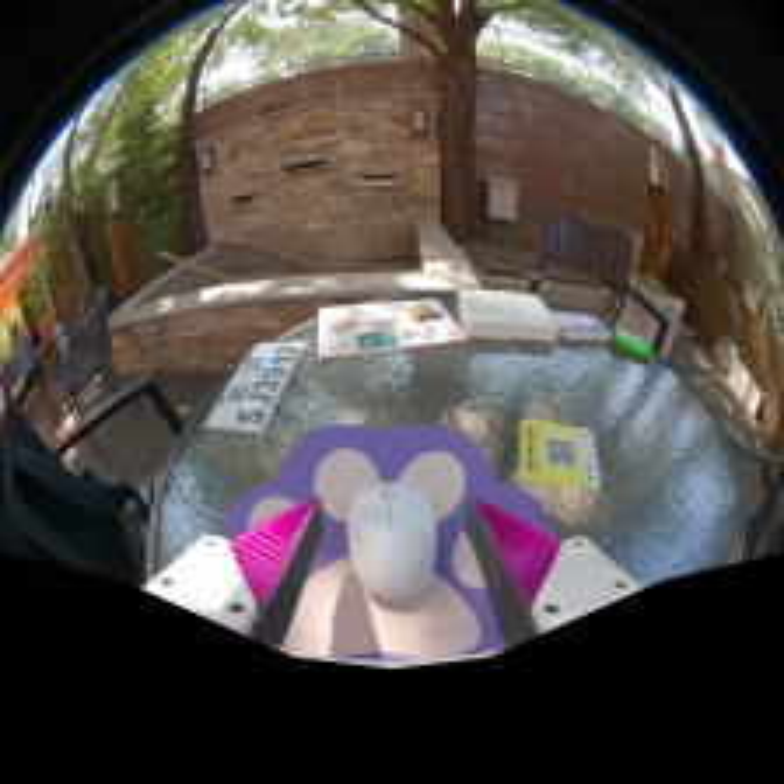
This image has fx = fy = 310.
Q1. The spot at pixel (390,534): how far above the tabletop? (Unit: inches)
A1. 2 inches.

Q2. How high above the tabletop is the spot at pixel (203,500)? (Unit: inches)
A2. 0 inches.

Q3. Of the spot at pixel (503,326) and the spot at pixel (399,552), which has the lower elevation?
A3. The spot at pixel (503,326).

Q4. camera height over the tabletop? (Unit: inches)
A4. 9 inches.

